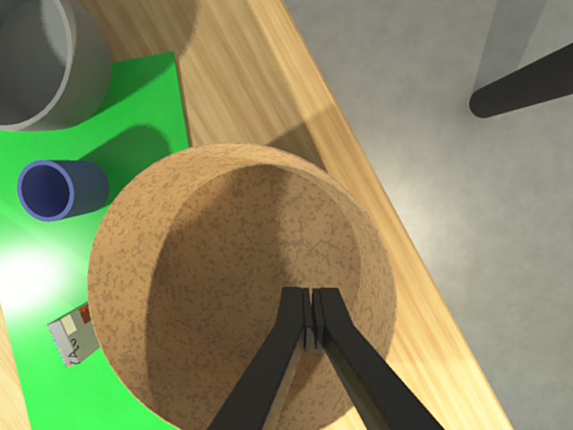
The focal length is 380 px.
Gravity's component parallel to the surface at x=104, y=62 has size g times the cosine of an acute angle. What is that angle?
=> around 7°
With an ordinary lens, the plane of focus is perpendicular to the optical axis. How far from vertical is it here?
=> around 79°
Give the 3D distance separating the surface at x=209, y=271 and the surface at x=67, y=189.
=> around 141 mm
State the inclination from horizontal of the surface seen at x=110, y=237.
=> around 82°
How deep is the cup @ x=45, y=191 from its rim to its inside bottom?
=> around 40 mm
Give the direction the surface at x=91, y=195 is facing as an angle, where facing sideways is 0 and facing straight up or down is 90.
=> around 1°
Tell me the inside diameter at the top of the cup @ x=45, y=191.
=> around 40 mm
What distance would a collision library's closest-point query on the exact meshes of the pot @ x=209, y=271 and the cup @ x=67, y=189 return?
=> around 50 mm
